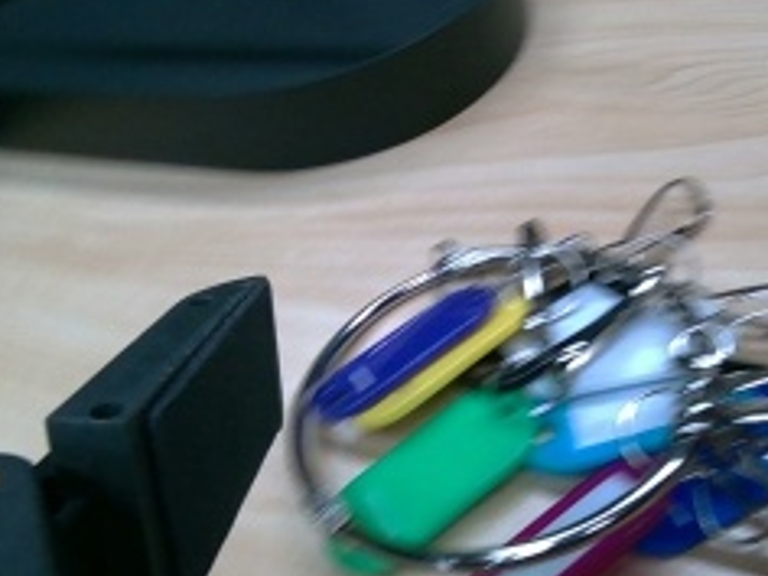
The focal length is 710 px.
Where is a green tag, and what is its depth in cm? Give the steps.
Pixel: (457, 457)
Edges: (419, 431), (476, 502)
Size in the image = sqrt((476 - 419)^2 + (502 - 431)^2) = 91 px
Real size ≈ 1.9 cm
Distance = focal length * real size / size in the image = 710 * 1.9 / 91 = 14.8 cm
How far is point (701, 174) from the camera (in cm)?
19.1
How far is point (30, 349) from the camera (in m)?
0.19
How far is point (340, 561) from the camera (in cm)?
13.3
